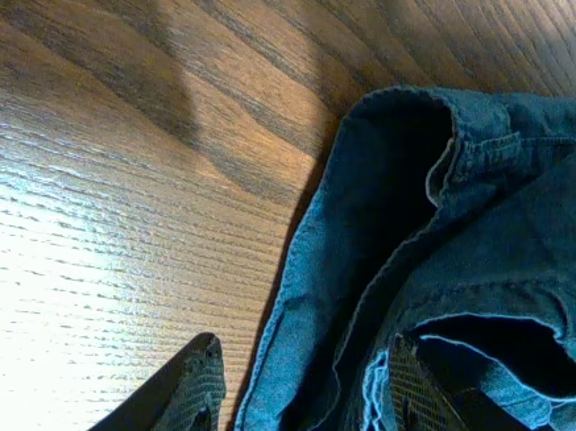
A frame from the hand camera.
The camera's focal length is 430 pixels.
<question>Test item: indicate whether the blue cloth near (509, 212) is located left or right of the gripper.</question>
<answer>right</answer>
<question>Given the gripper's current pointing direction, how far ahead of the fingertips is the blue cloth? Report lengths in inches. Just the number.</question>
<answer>1.9</answer>
